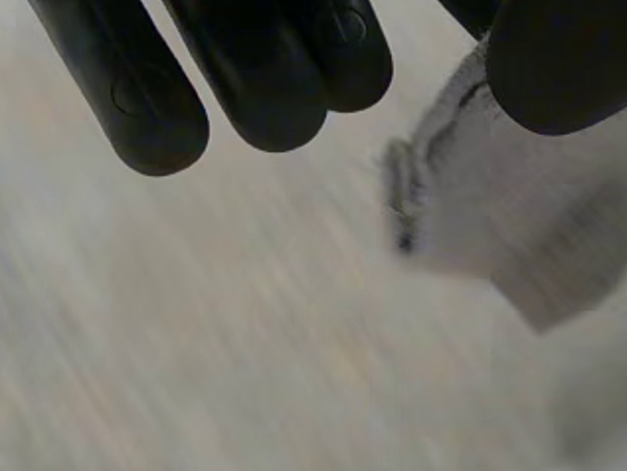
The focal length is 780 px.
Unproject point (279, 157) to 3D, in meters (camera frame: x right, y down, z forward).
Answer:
(-0.022, -0.054, 0.532)

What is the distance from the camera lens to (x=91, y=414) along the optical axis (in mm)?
540

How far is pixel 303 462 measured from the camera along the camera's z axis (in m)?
0.541

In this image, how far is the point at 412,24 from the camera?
0.528 metres

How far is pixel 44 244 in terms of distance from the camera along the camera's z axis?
1.756 feet

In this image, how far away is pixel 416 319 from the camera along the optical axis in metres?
0.537

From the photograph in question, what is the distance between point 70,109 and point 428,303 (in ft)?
0.908

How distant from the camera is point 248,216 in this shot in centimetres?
53.4

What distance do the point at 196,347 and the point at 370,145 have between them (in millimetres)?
180

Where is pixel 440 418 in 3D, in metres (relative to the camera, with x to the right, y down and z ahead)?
(0.087, 0.124, 0.539)

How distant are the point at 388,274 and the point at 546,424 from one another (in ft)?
0.495

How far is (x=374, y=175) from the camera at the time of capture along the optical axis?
53.2cm

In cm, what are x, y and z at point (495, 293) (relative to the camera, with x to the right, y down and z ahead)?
(12.6, 4.0, 53.5)

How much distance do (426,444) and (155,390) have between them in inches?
7.34

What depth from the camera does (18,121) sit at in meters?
0.532

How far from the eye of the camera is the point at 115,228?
1.754ft

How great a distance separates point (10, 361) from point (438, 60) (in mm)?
352

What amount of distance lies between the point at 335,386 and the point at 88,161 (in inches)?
8.91
